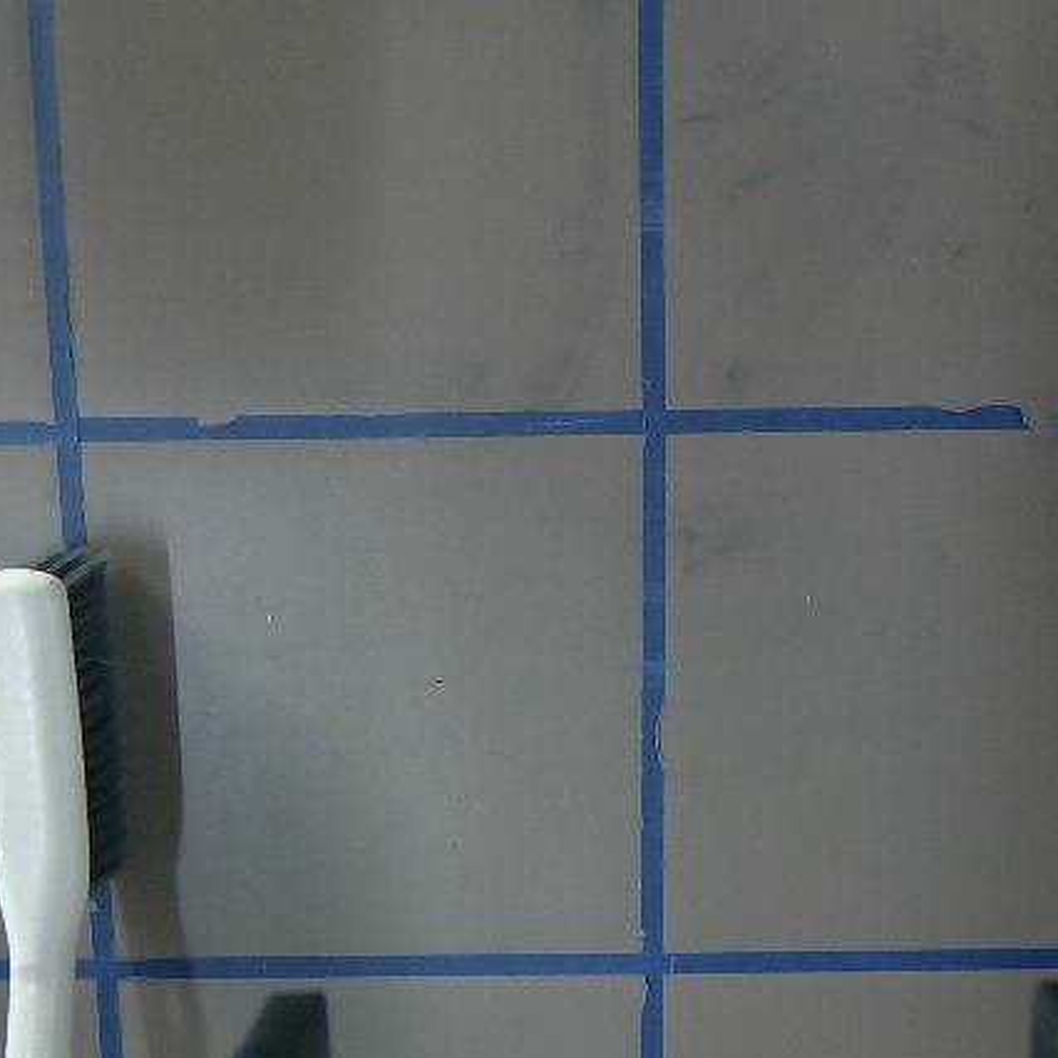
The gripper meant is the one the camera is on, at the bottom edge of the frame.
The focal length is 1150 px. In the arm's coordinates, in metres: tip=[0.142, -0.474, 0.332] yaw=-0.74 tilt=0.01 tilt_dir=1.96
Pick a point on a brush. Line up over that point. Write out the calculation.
Brush: at (40, 622)
Spot straight below the gripper: (628, 663)
Error right in the picture ≈ -0.222 m
Error up in the picture ≈ 0.029 m
Picture right, in the arm's axes = (cos(yaw), sin(yaw)) = (cos(-0.74), sin(-0.74)) = (0.738, -0.674)
Picture up, in the arm's axes = (-sin(yaw), cos(yaw)) = (0.674, 0.738)
Move = error right × picture right + error up × picture up = -0.222 × (0.738, -0.674) + 0.029 × (0.674, 0.738) = (-0.144, 0.171) m
Target = tip + move = (0.142, -0.474) + (-0.144, 0.171) = (-0.002, -0.303) m
Length of the move = √((-0.144)² + 0.171²) = 0.224 m
Lined up already (within 0.02 m)? 0.224 ≥ 0.02, so no
